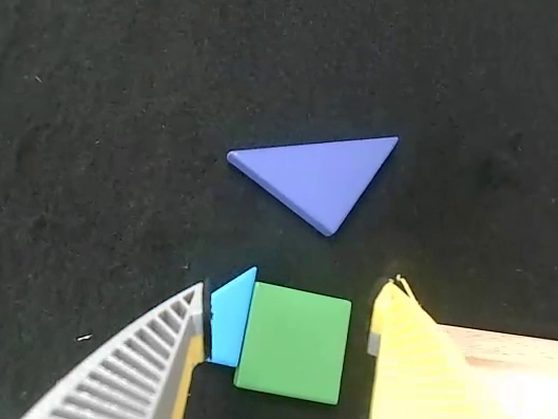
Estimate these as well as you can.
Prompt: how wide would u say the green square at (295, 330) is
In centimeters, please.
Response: 3.4 cm

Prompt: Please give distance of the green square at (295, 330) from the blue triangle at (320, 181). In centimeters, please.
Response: 5.3 cm

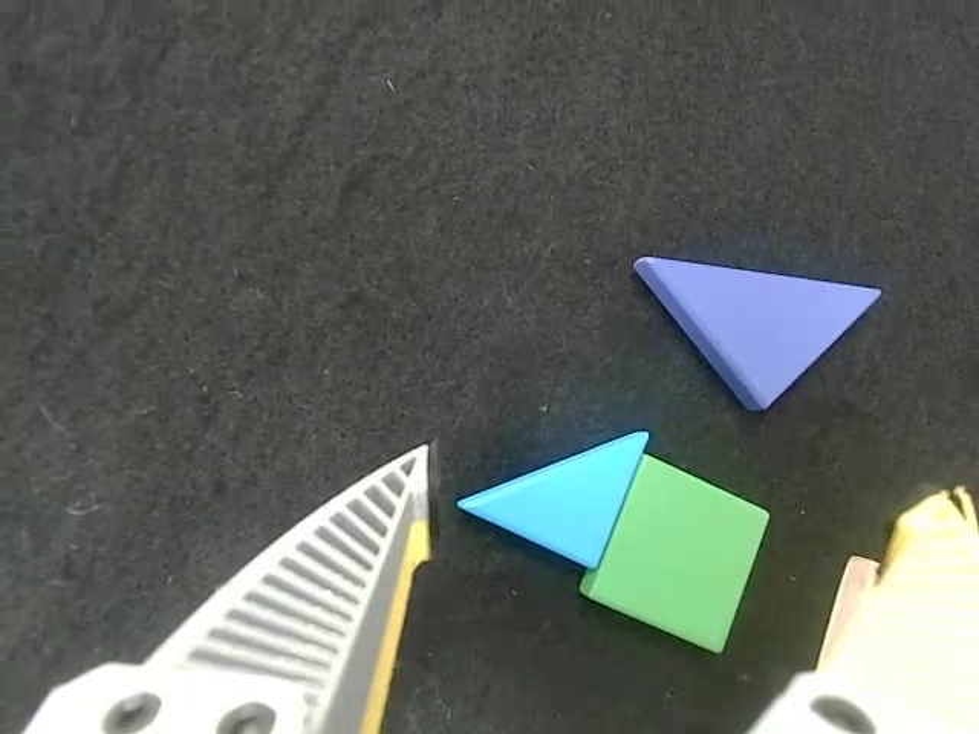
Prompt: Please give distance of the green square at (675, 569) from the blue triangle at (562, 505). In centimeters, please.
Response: 3.0 cm

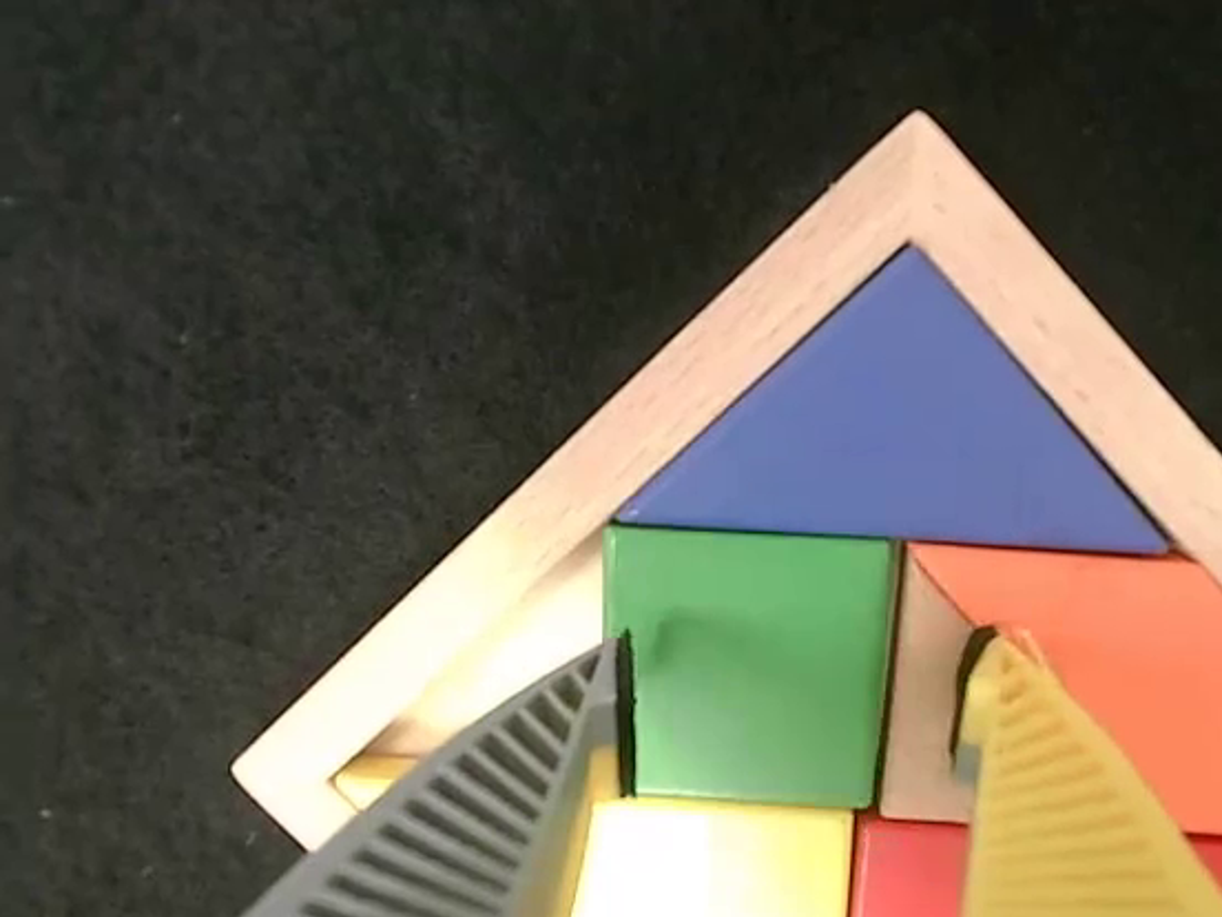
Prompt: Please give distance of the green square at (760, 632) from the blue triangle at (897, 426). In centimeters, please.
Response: 3.0 cm

